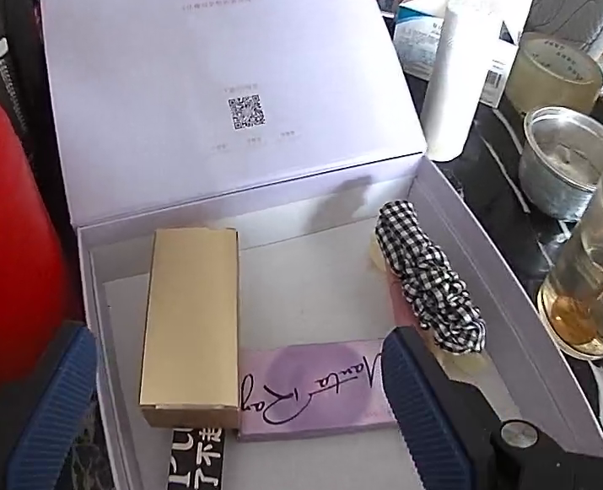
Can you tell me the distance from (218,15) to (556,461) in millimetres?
301

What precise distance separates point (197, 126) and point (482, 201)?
22.7 cm

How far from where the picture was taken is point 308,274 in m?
0.327

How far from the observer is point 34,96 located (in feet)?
0.941

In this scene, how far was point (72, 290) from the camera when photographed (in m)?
0.271

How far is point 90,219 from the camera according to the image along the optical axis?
26.7 centimetres

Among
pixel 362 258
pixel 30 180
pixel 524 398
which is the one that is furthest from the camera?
pixel 362 258

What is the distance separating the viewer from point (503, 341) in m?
0.286

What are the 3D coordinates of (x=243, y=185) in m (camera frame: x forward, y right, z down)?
(0.291, -0.033, -0.033)

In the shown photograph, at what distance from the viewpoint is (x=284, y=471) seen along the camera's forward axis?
0.251 meters

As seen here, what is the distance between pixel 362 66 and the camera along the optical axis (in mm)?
318

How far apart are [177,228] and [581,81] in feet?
1.381

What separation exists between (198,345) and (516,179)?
30.2 centimetres

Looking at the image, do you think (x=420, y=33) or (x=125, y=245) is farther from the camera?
(x=420, y=33)

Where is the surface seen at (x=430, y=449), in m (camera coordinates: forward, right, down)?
(0.091, 0.025, 0.039)

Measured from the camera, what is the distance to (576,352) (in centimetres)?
30.0

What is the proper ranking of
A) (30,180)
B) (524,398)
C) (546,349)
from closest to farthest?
1. (30,180)
2. (546,349)
3. (524,398)

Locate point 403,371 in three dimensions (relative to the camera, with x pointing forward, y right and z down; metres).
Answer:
(0.109, 0.022, 0.027)

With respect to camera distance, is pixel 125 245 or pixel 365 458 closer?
pixel 365 458

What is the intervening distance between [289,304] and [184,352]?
0.320ft

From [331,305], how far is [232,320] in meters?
0.089

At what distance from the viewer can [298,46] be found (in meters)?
0.308
